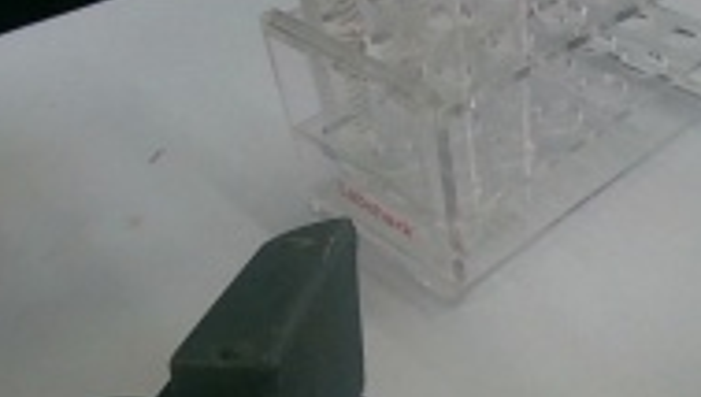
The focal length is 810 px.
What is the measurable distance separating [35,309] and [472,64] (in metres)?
0.164

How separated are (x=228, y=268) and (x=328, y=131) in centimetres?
5.8

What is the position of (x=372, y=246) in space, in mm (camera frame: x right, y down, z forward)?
(8, 17, 279)

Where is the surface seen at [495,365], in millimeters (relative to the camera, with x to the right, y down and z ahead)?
(42, 48, 229)

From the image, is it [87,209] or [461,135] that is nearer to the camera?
[461,135]

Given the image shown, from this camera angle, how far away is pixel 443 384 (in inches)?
8.98

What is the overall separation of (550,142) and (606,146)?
46 millimetres

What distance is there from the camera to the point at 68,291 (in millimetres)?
289

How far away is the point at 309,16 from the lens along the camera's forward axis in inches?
10.04

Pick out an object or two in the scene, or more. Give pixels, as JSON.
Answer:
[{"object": "clear rack", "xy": [509, 83]}]

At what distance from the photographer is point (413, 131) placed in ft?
0.748

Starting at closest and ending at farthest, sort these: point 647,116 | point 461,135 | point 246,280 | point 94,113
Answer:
point 246,280
point 461,135
point 647,116
point 94,113

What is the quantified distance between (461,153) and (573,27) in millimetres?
54

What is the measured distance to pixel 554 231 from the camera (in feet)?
0.884

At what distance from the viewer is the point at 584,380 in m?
0.219

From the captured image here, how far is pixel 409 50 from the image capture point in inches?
9.48

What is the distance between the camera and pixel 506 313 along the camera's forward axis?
245 mm

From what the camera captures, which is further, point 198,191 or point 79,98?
point 79,98
